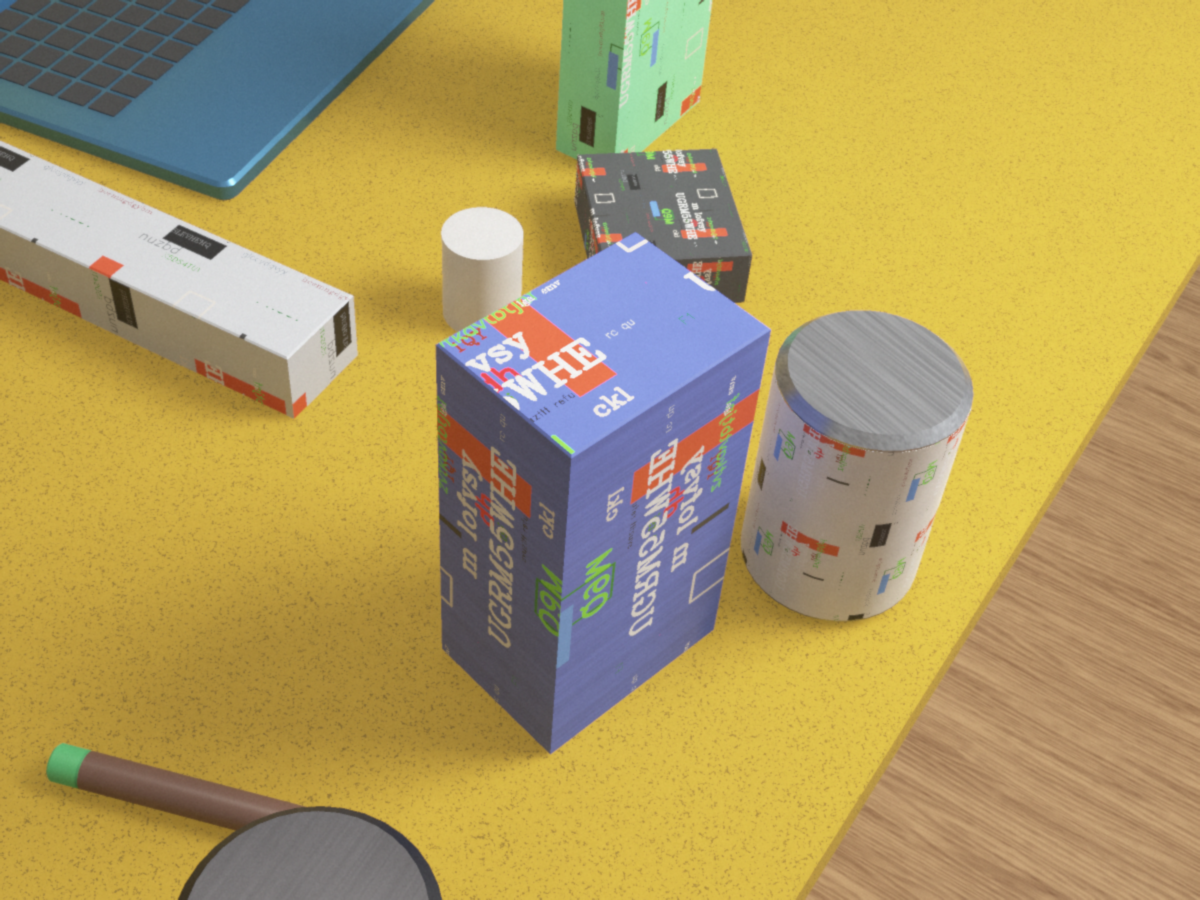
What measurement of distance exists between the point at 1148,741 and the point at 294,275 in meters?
1.014

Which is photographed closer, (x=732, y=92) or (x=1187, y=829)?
(x=732, y=92)

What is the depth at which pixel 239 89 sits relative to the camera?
845mm

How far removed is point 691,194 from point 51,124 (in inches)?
13.14

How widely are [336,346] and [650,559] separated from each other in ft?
0.732

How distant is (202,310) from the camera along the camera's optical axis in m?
0.688

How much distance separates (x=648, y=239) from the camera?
750 millimetres

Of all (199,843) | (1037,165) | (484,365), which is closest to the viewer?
(484,365)

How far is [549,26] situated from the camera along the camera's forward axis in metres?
0.927

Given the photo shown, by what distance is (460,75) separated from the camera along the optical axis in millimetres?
887

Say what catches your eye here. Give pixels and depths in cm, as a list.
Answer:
- can (852, 462): 56.9 cm
- marker (159, 788): 55.6 cm

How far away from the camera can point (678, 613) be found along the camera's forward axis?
59.8 centimetres

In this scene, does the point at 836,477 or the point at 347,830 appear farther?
the point at 836,477

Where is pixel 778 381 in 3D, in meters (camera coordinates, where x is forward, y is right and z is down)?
(0.582, 0.066, -0.025)

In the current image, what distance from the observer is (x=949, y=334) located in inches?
30.10

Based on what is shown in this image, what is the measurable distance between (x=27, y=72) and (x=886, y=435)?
53.3cm

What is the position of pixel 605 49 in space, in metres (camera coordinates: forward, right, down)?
(0.782, 0.003, -0.199)

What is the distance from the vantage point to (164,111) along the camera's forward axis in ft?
2.716
